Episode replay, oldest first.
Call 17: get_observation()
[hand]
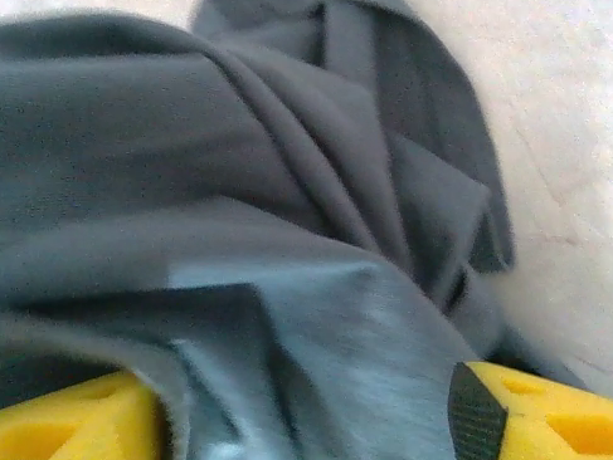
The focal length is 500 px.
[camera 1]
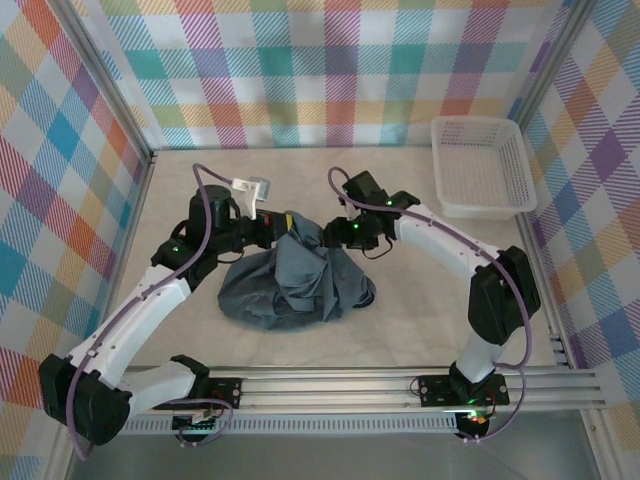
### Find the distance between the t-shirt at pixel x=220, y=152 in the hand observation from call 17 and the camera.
4.5 in

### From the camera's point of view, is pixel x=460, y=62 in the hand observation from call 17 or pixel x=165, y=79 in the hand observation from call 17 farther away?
pixel x=460, y=62 in the hand observation from call 17

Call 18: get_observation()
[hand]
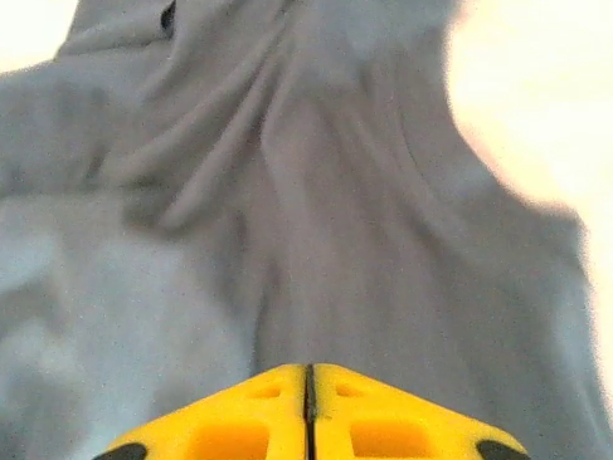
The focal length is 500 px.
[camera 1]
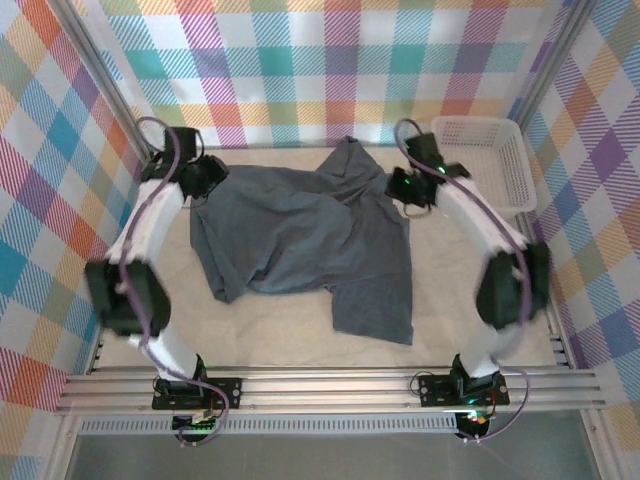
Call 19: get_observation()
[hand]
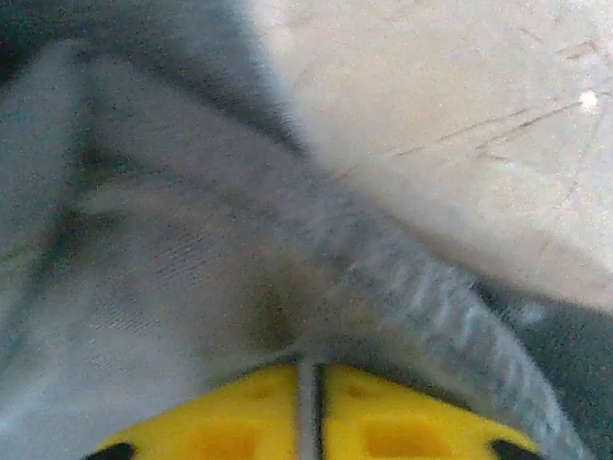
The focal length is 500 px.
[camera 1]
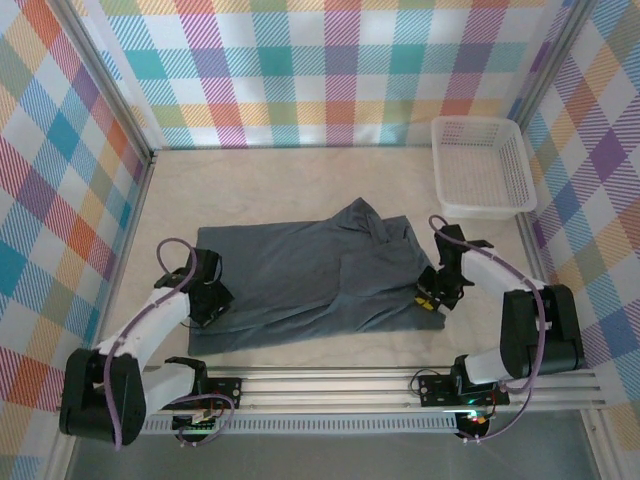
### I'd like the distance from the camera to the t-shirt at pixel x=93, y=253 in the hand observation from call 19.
3.4 in

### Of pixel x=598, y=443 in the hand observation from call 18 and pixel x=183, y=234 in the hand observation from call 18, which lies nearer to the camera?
pixel x=598, y=443 in the hand observation from call 18

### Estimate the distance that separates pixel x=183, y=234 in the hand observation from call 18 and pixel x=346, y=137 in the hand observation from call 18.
4.5 in

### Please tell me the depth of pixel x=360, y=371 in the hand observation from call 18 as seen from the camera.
10.2 in

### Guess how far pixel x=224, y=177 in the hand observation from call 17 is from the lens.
4.5 in

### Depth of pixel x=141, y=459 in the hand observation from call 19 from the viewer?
2.5 in

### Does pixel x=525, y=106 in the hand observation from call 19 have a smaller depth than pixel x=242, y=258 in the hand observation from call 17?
yep

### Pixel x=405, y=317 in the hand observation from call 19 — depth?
3.1 in

